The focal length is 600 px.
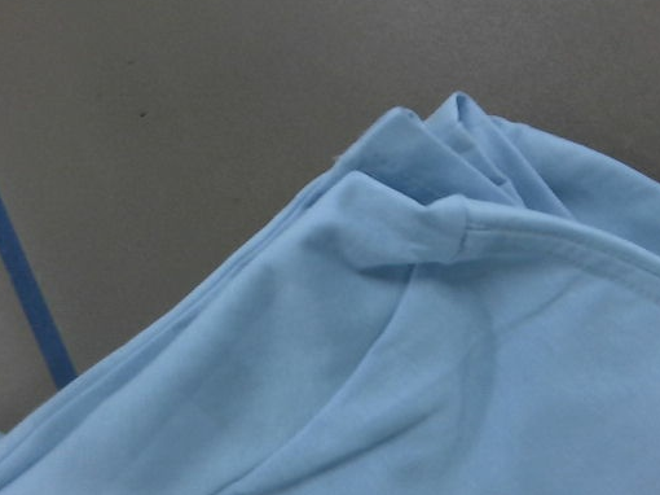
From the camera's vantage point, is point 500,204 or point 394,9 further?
point 394,9

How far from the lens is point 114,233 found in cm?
22.0

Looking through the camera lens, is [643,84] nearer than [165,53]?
Yes

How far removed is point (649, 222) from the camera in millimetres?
163

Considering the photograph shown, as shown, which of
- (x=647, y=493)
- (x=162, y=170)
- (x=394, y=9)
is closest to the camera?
(x=647, y=493)

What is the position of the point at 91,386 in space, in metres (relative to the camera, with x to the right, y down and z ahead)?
(-0.081, 0.047, 0.206)

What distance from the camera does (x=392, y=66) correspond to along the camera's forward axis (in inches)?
7.54

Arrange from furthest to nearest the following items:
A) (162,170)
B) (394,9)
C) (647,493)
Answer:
1. (162,170)
2. (394,9)
3. (647,493)

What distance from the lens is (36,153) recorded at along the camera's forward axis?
23.3 centimetres

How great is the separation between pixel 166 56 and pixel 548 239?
0.147m

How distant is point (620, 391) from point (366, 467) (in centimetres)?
7.6

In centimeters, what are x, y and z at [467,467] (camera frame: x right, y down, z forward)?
(4.0, 6.4, 17.5)

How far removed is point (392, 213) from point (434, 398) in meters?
0.056

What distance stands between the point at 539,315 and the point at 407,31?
98 mm

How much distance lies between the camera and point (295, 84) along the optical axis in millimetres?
202

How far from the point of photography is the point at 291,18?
0.669ft

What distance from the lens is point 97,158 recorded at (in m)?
0.224

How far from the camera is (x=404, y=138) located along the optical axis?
18.0cm

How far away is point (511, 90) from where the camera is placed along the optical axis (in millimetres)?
179

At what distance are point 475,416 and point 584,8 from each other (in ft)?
0.409

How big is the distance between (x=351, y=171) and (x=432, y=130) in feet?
0.091

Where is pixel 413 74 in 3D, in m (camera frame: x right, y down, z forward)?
(0.027, -0.055, 0.189)

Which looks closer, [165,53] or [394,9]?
[394,9]
